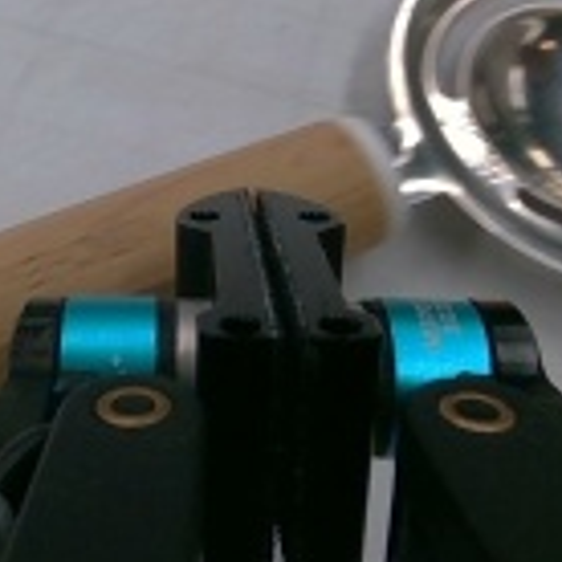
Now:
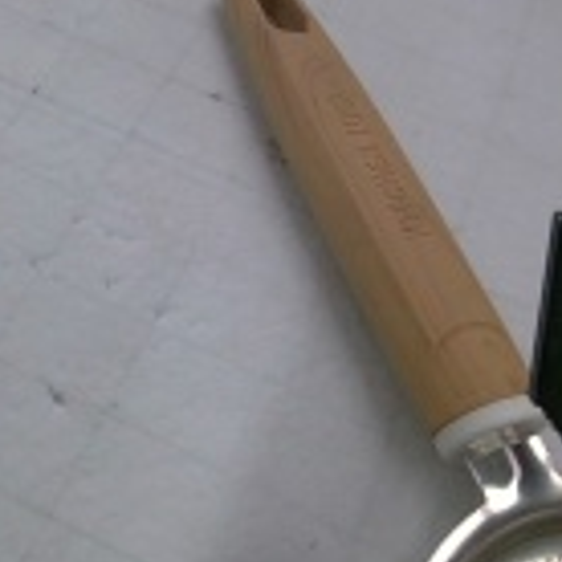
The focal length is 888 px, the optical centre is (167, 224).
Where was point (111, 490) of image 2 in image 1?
[100, 11]
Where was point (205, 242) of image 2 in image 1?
out of view
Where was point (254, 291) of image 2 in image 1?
out of view
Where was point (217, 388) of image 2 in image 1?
out of view
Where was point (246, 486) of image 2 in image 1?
out of view
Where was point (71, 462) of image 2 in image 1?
out of view
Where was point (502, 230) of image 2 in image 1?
out of view
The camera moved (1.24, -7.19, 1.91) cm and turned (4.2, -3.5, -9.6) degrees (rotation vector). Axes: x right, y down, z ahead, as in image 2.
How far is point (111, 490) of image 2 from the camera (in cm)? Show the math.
In image 1: (100, 11)
Lens distortion: small
Corrected for the turn = (100, 11) rotated by (-4.2, 3.5, 9.6) degrees = (185, 75)
Shift in y = 75 - 490 = -415 px
Pixels from centre = 75 - 224 = -149 px
Depth = (focal length * move down - pixels from centre * move ahead) / shift = (888 * (-7.19) - (-149) * 1.91) / (-415) = (-6384.72 - (-284.59)) / (-415) = -6100.13 / (-415) = 14.7 cm
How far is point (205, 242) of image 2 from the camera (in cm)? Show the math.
In image 1: out of view, so can't triangulate
Depth ~ 17.7 cm
